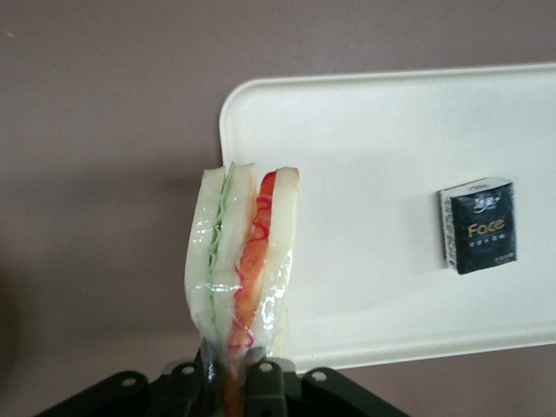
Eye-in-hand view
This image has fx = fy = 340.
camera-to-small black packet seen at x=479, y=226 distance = 27.9cm.
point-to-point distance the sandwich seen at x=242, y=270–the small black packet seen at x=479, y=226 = 22.5cm.
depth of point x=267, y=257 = 15.1cm.
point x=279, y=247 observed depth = 15.4cm.
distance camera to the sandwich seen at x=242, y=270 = 14.6cm.
